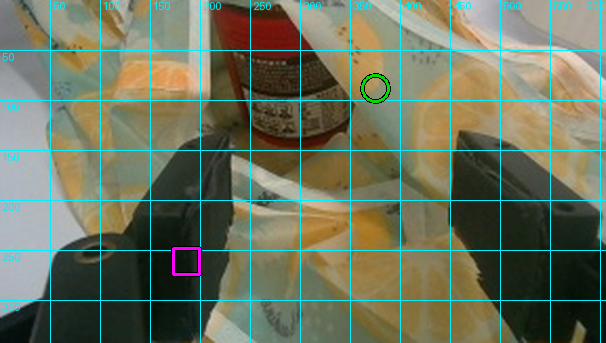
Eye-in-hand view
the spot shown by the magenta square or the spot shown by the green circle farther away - the spot shown by the green circle
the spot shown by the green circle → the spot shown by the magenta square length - 8.1 cm
